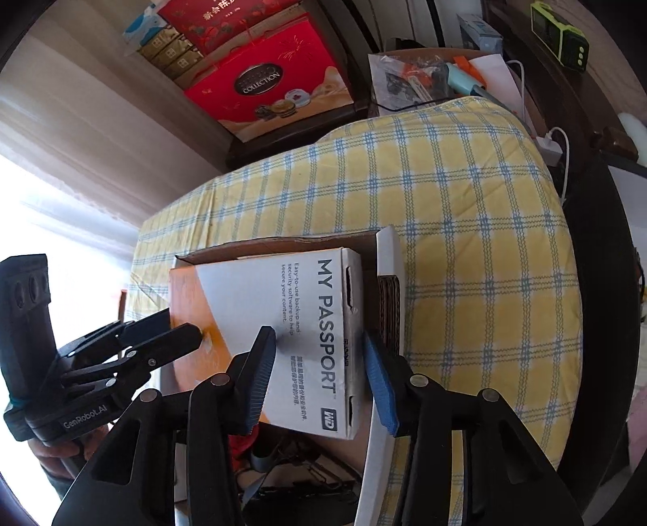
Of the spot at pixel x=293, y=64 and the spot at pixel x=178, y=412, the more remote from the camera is the spot at pixel x=293, y=64.
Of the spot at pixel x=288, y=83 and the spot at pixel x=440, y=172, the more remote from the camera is the spot at pixel x=288, y=83.
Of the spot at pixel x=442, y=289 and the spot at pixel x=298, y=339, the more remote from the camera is the spot at pixel x=442, y=289.
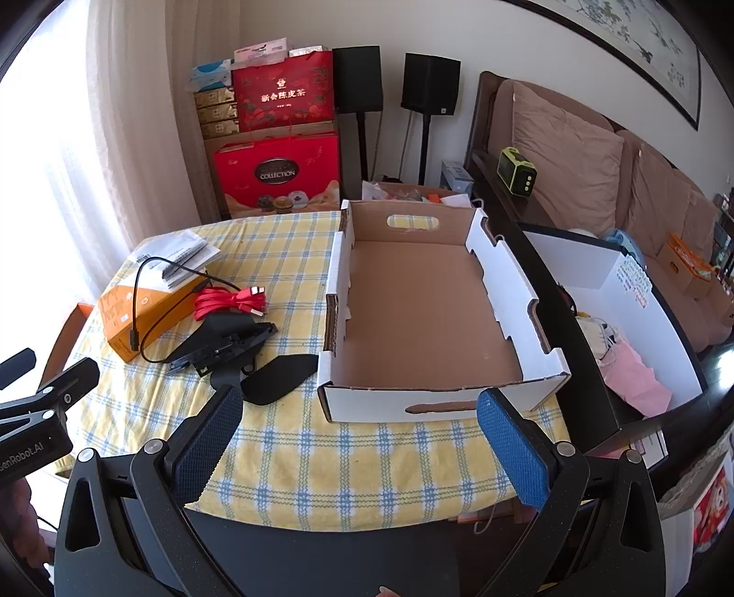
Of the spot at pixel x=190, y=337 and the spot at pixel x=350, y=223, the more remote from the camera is the spot at pixel x=350, y=223.
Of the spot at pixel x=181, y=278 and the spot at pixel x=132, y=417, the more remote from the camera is the spot at pixel x=181, y=278.
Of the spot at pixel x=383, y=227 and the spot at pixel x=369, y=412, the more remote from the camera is the spot at pixel x=383, y=227.
